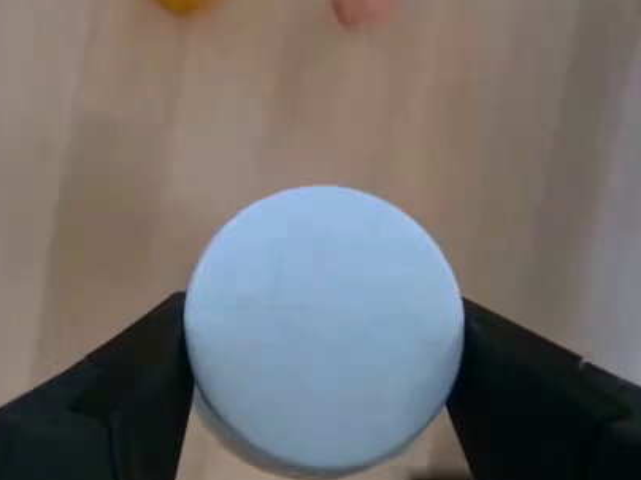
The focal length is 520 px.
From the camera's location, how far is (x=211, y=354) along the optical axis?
82 mm

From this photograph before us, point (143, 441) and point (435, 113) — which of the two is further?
point (435, 113)

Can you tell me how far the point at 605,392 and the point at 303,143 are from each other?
0.22 metres

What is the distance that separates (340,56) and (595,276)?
0.752ft

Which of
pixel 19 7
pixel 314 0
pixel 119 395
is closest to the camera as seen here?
pixel 119 395

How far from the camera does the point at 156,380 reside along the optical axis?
0.250 feet

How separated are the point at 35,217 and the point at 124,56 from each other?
8.6cm

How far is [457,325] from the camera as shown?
0.10 m

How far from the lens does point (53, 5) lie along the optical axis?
219mm

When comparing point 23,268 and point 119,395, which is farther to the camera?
point 23,268

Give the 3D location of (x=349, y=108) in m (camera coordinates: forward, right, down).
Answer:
(0.283, 0.015, -0.071)

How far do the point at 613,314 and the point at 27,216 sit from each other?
371mm

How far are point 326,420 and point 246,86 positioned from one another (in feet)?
0.69

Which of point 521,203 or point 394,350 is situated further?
point 521,203

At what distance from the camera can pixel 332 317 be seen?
8.5 cm

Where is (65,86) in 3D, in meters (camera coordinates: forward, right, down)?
(0.223, -0.116, -0.070)

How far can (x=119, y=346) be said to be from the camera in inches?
3.15

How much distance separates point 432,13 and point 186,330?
273 millimetres

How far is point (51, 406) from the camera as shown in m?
0.06

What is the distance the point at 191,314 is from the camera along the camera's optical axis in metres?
0.08

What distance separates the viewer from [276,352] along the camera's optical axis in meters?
0.08

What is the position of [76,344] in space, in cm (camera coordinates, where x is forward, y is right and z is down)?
(23.2, -11.5, 5.0)

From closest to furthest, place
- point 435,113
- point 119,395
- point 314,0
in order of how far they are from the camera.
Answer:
point 119,395 → point 314,0 → point 435,113
